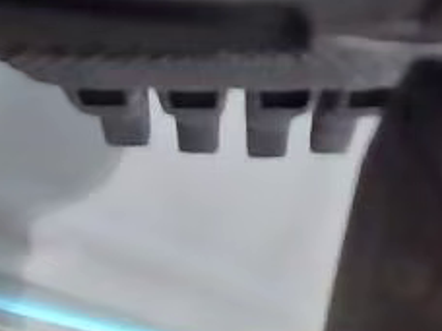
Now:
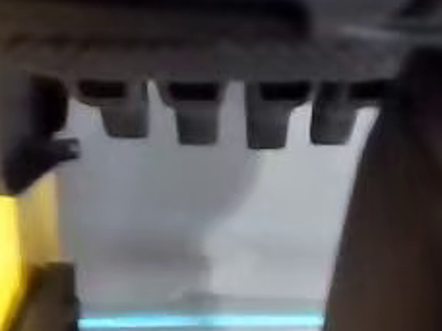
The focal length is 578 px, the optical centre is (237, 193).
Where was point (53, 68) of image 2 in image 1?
on the gripper
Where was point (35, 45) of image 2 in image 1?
on the gripper
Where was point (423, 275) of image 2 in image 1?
on the gripper
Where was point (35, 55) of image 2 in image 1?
on the gripper
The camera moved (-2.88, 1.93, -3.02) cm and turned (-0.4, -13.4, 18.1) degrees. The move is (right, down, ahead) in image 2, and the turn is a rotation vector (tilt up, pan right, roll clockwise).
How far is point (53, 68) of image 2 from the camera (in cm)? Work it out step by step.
Match in image 1: it moves with the camera, so can't triangulate
Depth by eye: about 7.4 cm
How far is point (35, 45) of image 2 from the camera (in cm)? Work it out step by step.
Match in image 1: it moves with the camera, so can't triangulate
Depth by eye: about 6.8 cm
